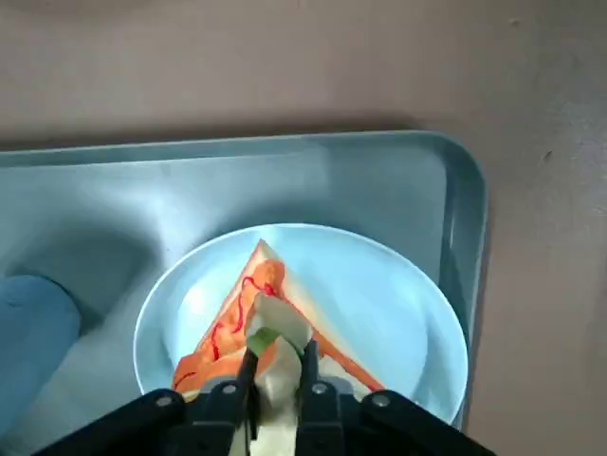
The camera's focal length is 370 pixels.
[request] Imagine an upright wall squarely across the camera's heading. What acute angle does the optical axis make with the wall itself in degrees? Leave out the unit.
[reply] 21
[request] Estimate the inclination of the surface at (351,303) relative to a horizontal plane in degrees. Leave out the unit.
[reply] 2
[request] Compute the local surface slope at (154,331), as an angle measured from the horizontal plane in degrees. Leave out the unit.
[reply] 43
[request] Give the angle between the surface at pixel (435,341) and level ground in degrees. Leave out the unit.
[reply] 28
